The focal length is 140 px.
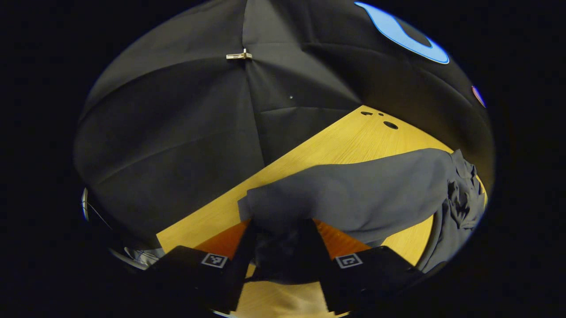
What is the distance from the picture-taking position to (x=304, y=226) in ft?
0.393

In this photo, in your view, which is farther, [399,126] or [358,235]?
[399,126]

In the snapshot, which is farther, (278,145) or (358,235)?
(278,145)

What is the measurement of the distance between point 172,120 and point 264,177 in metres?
0.377

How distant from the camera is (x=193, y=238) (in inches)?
5.05

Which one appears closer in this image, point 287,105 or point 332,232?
point 332,232

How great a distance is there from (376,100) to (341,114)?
0.576 ft

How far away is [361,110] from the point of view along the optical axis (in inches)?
17.68

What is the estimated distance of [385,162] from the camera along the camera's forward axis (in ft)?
0.694

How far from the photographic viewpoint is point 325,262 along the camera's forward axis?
0.063 meters

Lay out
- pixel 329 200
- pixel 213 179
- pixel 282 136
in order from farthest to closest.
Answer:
pixel 282 136 → pixel 213 179 → pixel 329 200

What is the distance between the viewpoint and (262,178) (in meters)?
0.209

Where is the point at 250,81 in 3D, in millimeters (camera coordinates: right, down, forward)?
(-116, -329, 415)

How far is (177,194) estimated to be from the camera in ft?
1.414

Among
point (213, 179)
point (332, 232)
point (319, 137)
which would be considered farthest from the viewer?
point (213, 179)

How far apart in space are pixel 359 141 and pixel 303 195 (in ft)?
0.681

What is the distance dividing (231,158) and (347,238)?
0.498 metres

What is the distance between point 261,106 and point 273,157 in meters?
0.254

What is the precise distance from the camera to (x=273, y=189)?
0.175 meters

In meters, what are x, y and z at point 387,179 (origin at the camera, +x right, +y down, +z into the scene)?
(0.171, 0.031, 0.185)

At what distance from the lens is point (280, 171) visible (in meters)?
0.219

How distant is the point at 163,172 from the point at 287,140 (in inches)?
20.34

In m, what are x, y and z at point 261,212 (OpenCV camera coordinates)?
(-0.025, 0.064, 0.150)
